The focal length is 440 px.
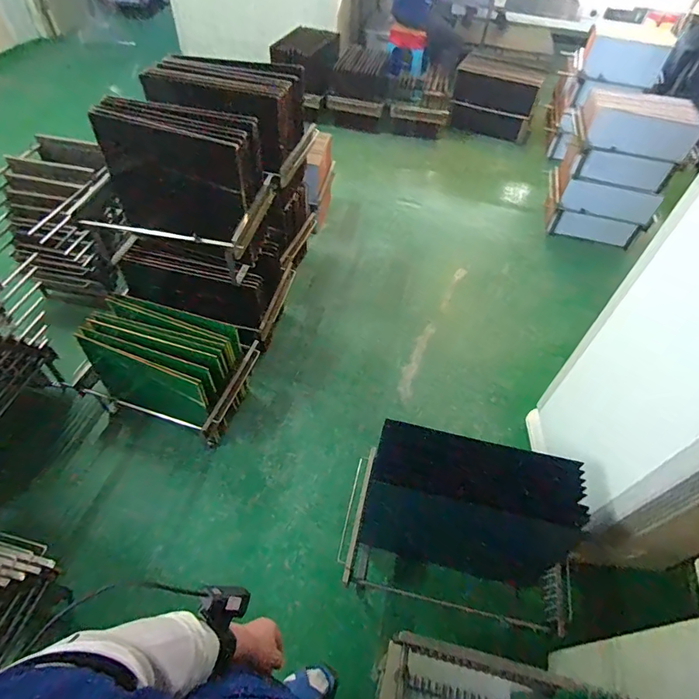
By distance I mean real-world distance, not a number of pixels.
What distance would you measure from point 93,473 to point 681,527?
6.344ft

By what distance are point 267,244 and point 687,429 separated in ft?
4.93

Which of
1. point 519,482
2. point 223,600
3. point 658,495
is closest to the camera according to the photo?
point 223,600

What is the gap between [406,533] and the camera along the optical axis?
1.41 metres

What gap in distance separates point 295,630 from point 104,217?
5.417 ft

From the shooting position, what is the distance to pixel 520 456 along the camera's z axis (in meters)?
1.31

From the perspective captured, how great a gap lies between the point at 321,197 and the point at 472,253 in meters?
0.99

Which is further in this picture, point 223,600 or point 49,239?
point 49,239

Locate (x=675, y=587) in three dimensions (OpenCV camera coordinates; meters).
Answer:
(0.927, 0.675, 1.239)

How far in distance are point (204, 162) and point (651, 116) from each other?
7.280 ft

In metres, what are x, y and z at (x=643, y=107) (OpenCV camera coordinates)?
(1.500, -1.235, 2.225)

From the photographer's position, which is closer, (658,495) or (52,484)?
(658,495)

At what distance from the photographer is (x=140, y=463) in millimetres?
1561

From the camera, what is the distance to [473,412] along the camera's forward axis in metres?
1.91

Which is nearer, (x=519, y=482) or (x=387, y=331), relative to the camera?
(x=519, y=482)

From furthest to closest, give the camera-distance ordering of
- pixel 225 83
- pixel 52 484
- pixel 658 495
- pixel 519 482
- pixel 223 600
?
pixel 225 83
pixel 52 484
pixel 519 482
pixel 658 495
pixel 223 600

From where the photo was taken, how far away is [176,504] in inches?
59.21

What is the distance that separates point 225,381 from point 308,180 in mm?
1246

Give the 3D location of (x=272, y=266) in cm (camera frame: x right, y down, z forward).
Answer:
(-31.6, -34.0, 178.3)

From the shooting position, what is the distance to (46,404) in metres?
1.60

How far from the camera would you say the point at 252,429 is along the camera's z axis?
67.35 inches

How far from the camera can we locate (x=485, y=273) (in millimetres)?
2570

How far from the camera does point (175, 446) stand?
5.263 feet
